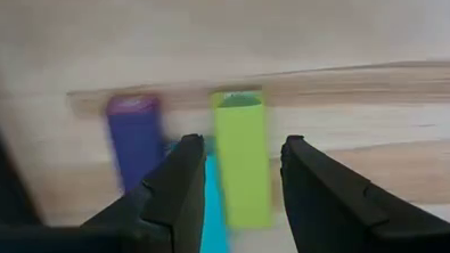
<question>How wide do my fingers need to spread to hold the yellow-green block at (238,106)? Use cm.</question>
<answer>about 2.5 cm</answer>
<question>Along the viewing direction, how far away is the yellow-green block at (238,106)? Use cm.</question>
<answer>about 17.1 cm</answer>
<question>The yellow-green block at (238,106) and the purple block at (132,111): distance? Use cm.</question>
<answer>about 4.9 cm</answer>
